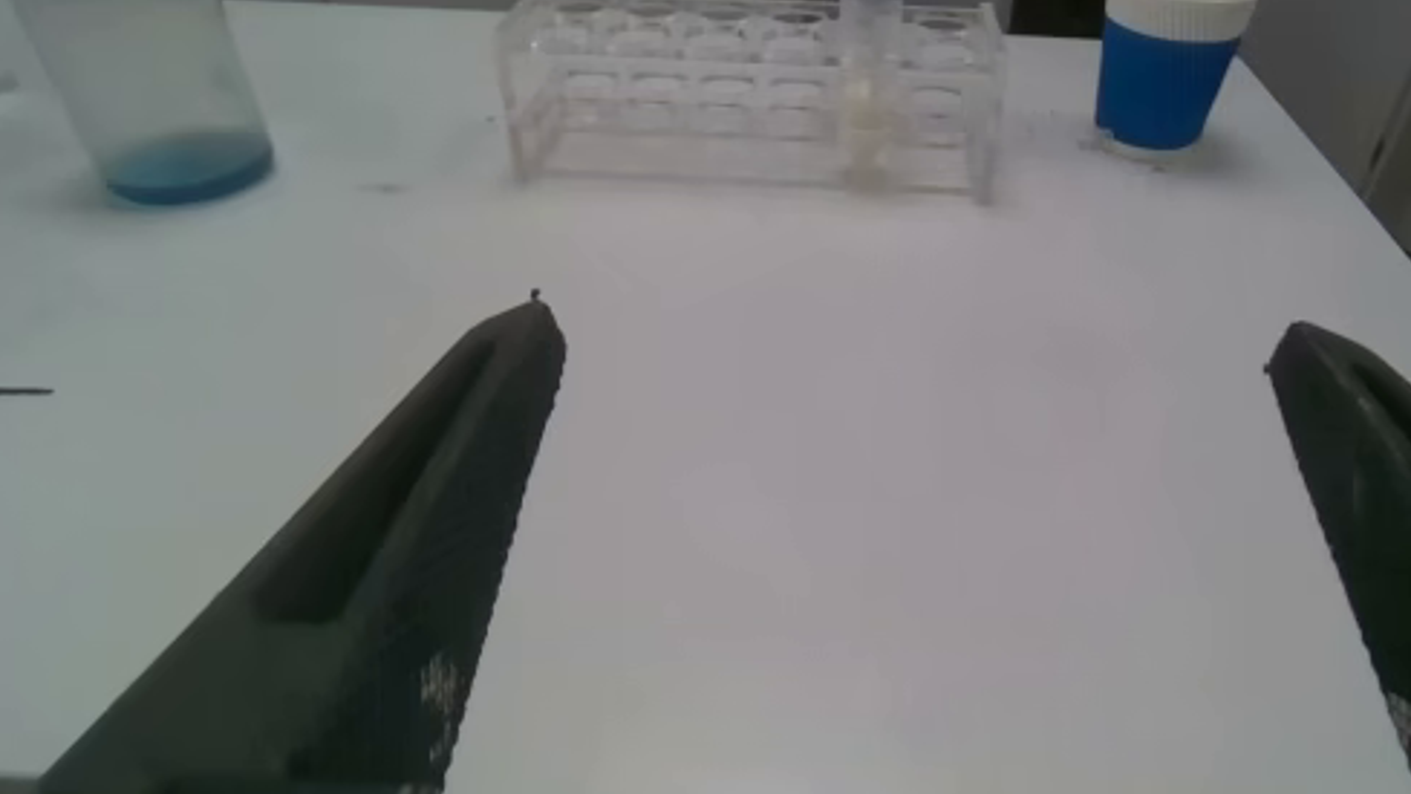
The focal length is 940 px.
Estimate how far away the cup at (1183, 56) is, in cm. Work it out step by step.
Real size: about 6.2 cm
Endpoints: (1104, 49), (1228, 61)
Size in pixels = sqrt((1228 - 1104)^2 + (61 - 49)^2) = 125 px
Depth = focal length * real size / size in pixels = 940 * 6.2 / 125 = 46.6 cm
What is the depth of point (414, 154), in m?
0.486
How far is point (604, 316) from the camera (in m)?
0.381
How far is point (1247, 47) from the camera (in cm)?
150.5
